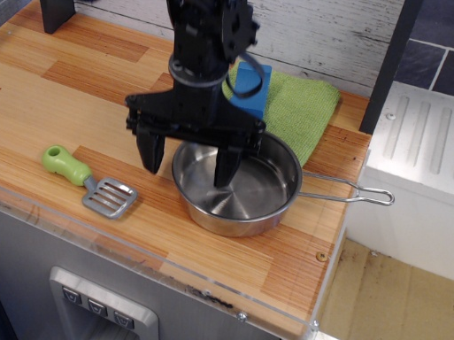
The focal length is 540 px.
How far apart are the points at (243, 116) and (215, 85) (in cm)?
5.0
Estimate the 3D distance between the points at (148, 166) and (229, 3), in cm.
16.8
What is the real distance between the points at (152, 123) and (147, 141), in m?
0.01
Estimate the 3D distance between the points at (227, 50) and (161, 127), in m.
0.10
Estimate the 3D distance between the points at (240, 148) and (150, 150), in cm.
6.8
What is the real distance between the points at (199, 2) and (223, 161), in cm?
14.8
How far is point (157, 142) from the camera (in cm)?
41.7
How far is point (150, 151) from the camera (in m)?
0.41
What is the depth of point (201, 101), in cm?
36.2
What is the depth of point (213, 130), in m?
0.40
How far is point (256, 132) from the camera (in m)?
0.38
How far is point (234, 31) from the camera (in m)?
0.32
